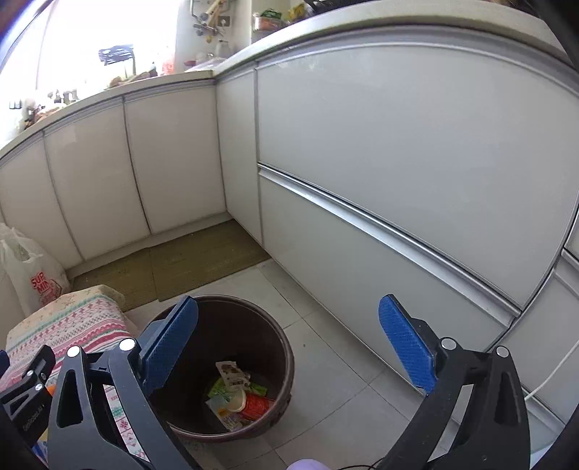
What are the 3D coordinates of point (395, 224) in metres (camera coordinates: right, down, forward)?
(0.174, -0.019, 0.338)

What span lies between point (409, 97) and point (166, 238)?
1.114 metres

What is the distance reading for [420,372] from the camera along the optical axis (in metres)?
0.060

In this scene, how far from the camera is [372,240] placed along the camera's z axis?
39.2 centimetres

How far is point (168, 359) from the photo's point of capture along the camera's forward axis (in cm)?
6.9

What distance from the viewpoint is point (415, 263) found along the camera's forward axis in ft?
1.049

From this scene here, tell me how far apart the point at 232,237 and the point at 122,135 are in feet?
2.347

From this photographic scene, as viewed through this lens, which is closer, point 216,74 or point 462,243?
point 462,243

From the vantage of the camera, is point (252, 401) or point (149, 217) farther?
point (149, 217)

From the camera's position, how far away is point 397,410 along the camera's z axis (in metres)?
0.395

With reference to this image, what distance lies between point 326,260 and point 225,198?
28.95 inches

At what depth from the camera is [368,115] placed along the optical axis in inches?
12.09

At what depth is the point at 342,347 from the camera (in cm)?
58.8

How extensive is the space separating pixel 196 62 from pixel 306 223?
51.12 inches

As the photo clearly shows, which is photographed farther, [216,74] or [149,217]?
[149,217]

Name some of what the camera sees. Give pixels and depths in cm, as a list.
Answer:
- bin (231, 310): 38.6 cm
- long metal handle (380, 231): 37.2 cm

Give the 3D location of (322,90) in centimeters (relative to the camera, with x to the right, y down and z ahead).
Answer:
(6.4, -28.0, 36.1)

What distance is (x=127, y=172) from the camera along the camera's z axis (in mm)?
736
